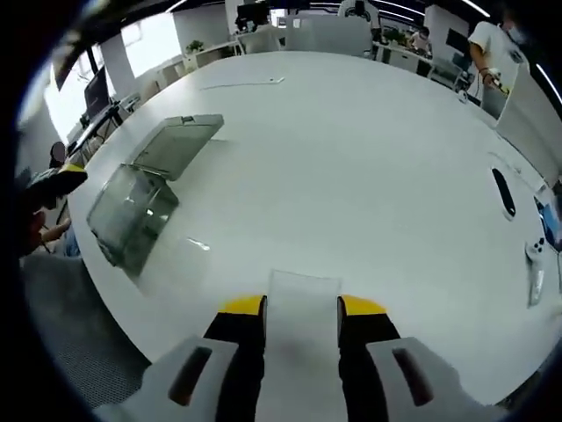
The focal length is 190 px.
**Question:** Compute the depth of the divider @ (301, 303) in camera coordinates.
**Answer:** 139 millimetres.

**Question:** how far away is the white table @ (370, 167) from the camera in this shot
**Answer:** 215 millimetres.

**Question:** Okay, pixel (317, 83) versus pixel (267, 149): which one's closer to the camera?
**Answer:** Pixel (267, 149).

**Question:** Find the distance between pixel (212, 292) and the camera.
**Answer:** 145 millimetres.

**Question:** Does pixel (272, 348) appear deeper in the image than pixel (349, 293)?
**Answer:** No.

